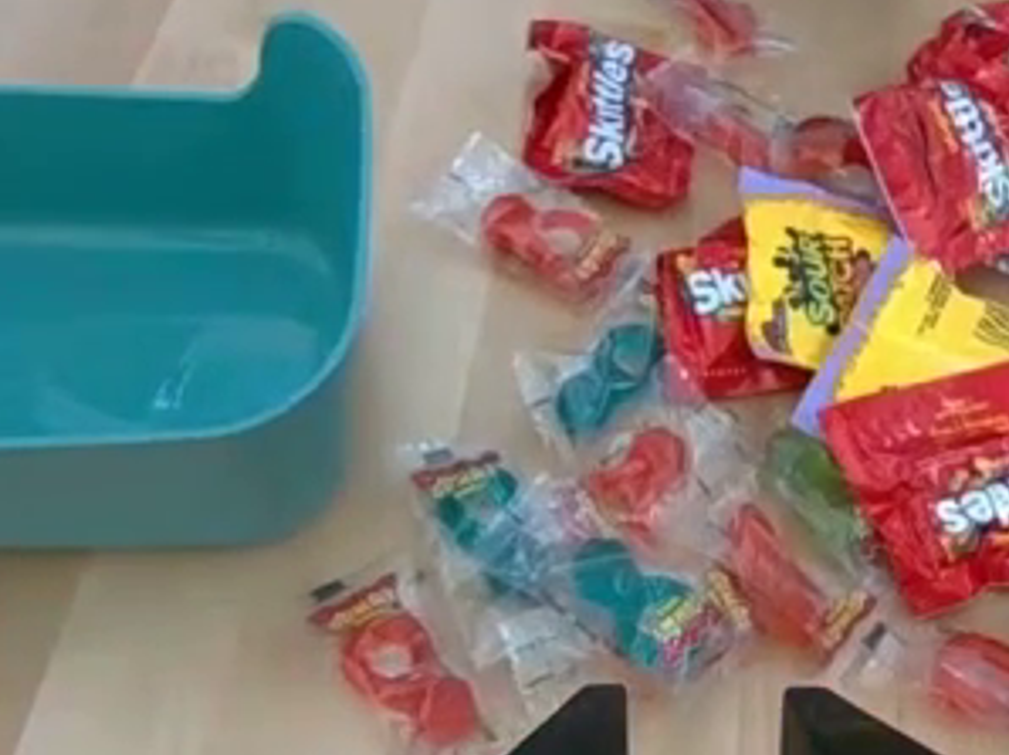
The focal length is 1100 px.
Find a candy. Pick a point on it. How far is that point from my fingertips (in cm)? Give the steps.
Where the fingertips would meet: at (727, 735), depth ≈ 11.0 cm
Candy: at (949, 448), depth ≈ 33.8 cm
Ahead = object depth - fingertip depth = 33.8 - 11.0 = 22.8 cm
Right of the fingertips ≈ 9.0 cm
Down from the fingertips ≈ -4.8 cm
Total distance = sqrt(ahead^2 + right^2 + down^2) = sqrt(22.8^2 + 9.0^2 + (-4.8)^2) = 25.0 cm
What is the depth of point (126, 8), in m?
0.413
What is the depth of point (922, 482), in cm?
32.8
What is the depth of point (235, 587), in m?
0.306
